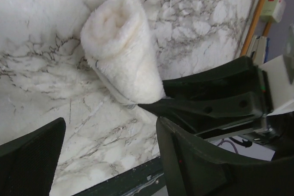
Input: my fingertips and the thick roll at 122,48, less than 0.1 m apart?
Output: yes
